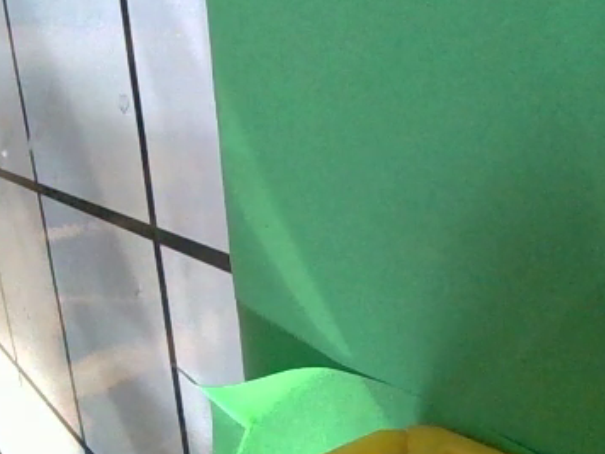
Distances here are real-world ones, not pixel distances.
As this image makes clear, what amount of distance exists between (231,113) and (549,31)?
66mm

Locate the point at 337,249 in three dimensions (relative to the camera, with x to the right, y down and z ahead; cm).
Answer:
(0.5, 0.3, 10.1)

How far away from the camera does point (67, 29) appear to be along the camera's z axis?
184mm

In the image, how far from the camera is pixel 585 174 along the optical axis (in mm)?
64

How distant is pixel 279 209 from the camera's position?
0.369ft

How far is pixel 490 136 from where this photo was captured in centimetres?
7.3

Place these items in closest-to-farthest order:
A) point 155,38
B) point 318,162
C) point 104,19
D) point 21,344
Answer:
1. point 318,162
2. point 155,38
3. point 104,19
4. point 21,344

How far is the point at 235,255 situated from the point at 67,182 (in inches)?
4.13

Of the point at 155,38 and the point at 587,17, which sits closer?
the point at 587,17

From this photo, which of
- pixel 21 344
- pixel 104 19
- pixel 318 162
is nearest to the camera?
pixel 318 162

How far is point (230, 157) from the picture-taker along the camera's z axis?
122mm

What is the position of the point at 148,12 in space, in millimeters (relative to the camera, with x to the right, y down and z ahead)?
(-31, -44, 141)

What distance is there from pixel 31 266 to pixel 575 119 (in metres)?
0.25

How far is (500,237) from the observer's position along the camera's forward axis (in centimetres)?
7.5

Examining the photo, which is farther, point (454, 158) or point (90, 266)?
point (90, 266)

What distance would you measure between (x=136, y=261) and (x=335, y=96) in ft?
0.32

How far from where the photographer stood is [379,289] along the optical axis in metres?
0.10

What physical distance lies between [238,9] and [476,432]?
74 mm

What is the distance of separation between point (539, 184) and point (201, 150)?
0.262ft

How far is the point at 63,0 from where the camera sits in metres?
0.18

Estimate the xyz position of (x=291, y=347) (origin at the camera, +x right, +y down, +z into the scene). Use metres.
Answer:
(-0.002, 0.021, 0.118)

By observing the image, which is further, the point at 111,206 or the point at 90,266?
the point at 90,266

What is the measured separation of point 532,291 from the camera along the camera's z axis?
0.07m
